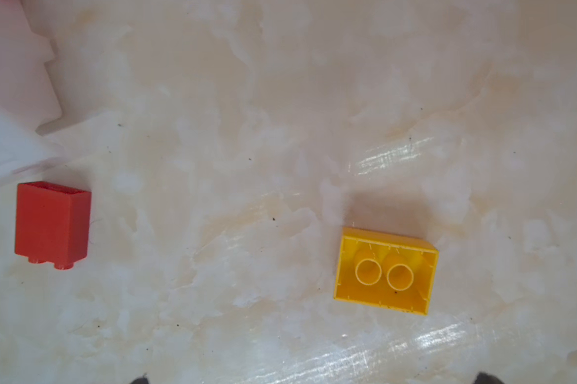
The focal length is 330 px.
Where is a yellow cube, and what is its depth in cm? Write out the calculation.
Position in the image: (385, 276)
Endpoints: (338, 263), (434, 278)
Size in pixels = sqrt((434 - 338)^2 + (278 - 263)^2) = 97 px
Physical size: about 4.8 cm
Distance from the camera = focal length * physical size / size in pixels = 330 * 4.8 / 97 = 16.3 cm
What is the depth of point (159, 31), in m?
0.178
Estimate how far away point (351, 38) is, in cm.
17.2
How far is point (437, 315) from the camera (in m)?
0.189
